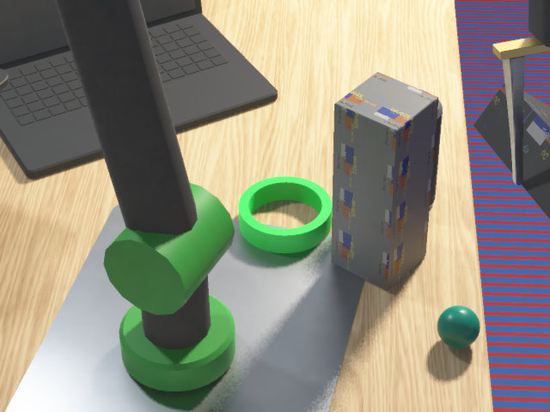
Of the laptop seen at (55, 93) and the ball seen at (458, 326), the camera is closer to the ball.
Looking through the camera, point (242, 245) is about 1.32 metres away.
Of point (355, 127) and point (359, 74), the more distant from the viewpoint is point (359, 74).
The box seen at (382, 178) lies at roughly 1.19 metres from the camera.
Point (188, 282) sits 1.08 metres from the camera.
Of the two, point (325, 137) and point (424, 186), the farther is point (325, 137).
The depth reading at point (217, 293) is 1.27 metres.
